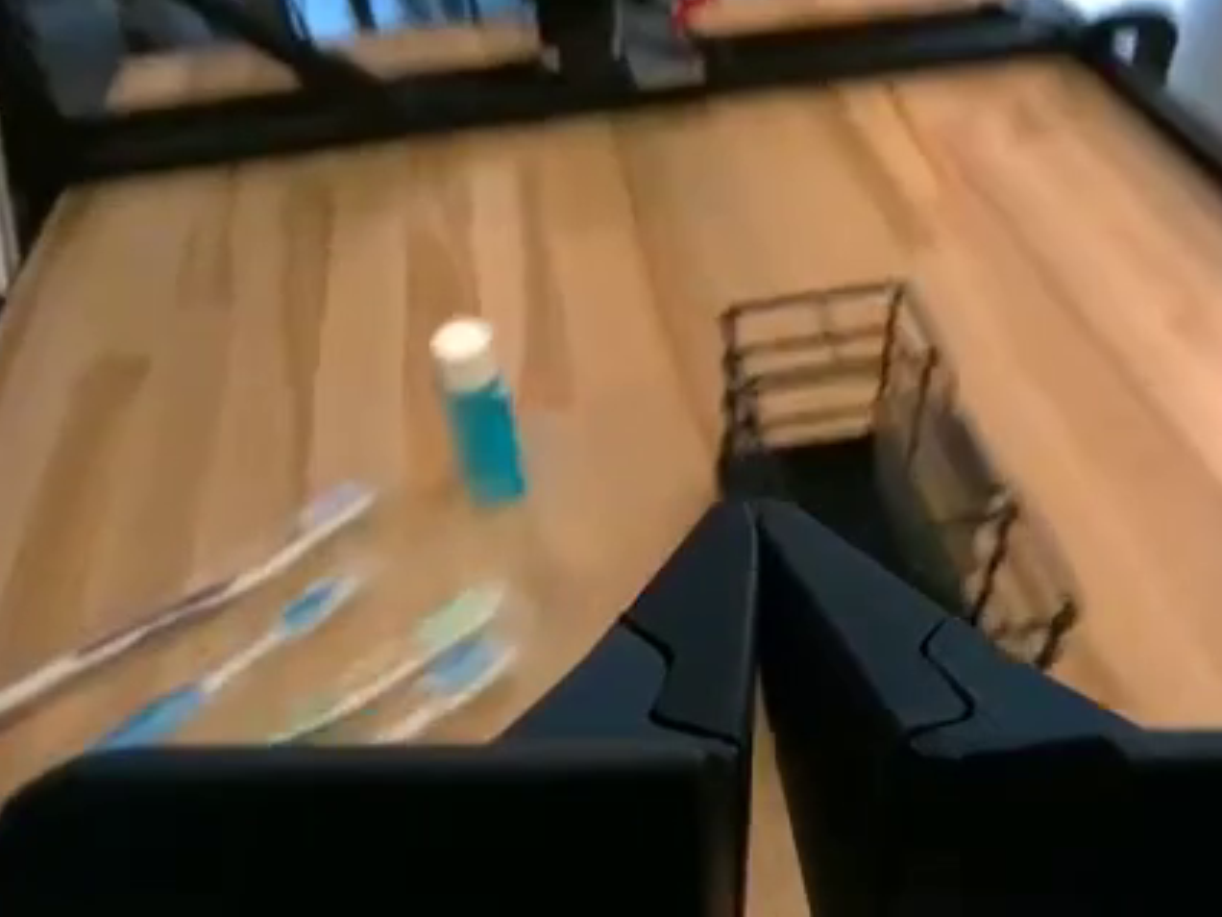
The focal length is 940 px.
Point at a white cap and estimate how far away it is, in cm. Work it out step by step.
Pixel: (462, 338)
Endpoints: (457, 318), (469, 392)
Size in the image = √((469 − 457)² + (392 − 318)²) = 75 px
True size ≈ 2.9 cm
Distance from the camera = focal length × true size ÷ size in the image = 940 × 2.9 ÷ 75 = 36.3 cm
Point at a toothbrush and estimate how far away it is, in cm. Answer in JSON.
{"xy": [332, 511], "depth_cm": 41.2}
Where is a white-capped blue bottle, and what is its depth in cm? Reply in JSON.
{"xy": [482, 416], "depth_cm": 38.2}
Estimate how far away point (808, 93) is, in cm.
66.9
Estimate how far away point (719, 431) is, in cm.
44.6
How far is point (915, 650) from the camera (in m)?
0.069
